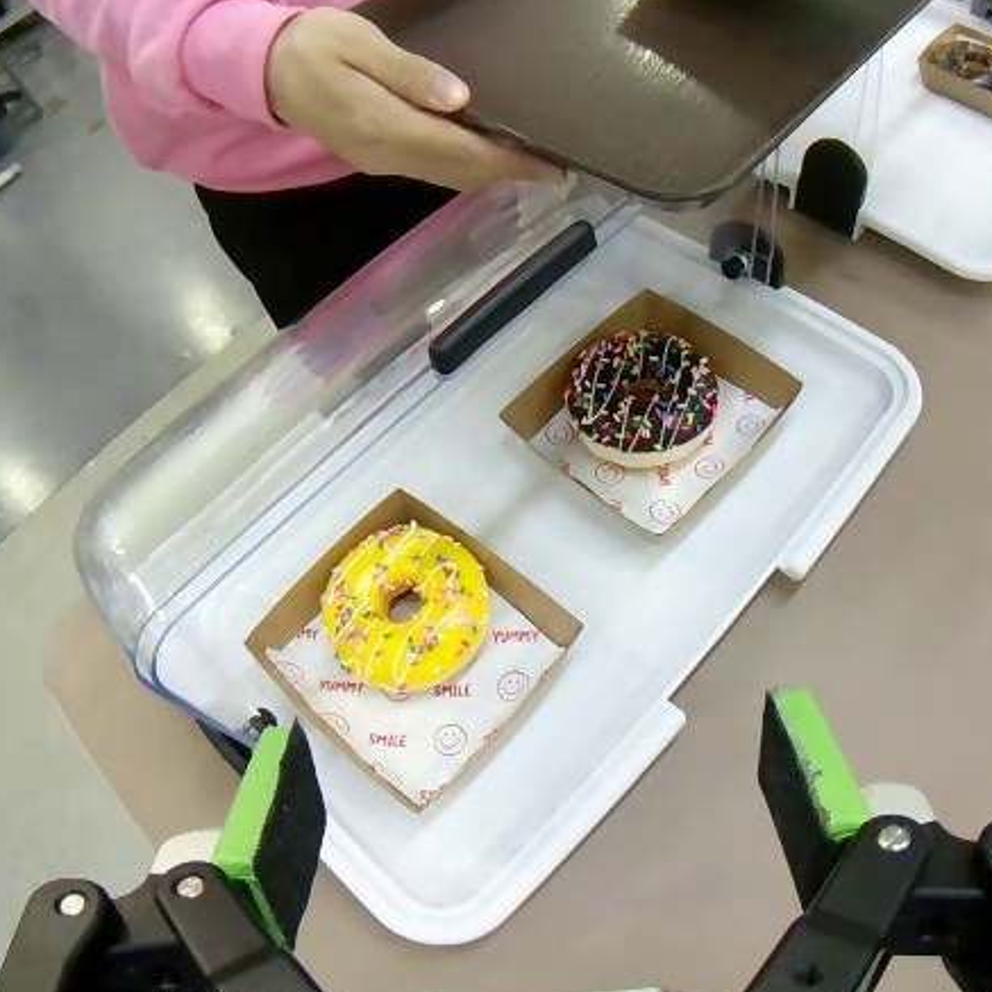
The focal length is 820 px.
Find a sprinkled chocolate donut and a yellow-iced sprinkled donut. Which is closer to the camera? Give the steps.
Sprinkled chocolate donut: pixel (643, 389), depth ≈ 48.6 cm
Yellow-iced sprinkled donut: pixel (416, 654), depth ≈ 42.2 cm
Comparison: 42.2 < 48.6
Closer: yellow-iced sprinkled donut
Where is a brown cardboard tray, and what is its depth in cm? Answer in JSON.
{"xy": [300, 604], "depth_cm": 45.3}
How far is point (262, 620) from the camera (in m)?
0.445
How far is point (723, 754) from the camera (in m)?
0.408
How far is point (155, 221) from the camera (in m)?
2.173
